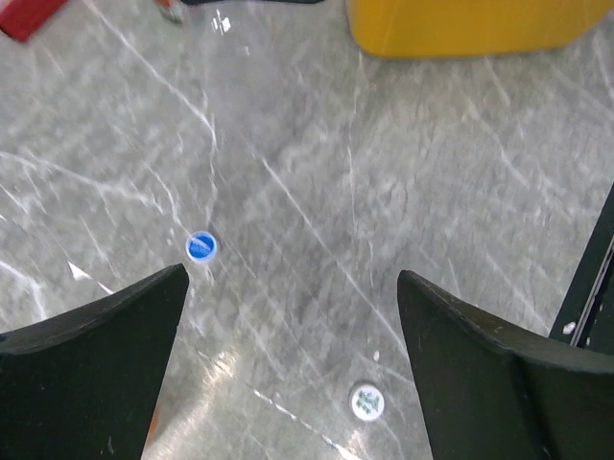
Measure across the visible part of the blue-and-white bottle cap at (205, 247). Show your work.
True span ≈ 2.8 cm
Edges: (186, 247), (216, 247)
Apparent span = 216 − 186 = 30 px
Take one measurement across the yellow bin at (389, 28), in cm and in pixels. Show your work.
True span ≈ 25.9 cm
Edges: (351, 28), (586, 28)
Apparent span = 586 − 351 = 235 px
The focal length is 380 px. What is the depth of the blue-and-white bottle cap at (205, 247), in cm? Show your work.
Depth = focal length × true span / apparent span = 380 × 2.8 / 30 = 35.5 cm
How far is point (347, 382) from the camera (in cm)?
34.1
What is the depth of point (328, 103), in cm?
41.8
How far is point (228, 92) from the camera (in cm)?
41.8
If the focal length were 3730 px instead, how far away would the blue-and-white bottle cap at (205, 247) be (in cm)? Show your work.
Depth = focal length × true span / apparent span = 3730 × 2.8 / 30 = 348.1 cm
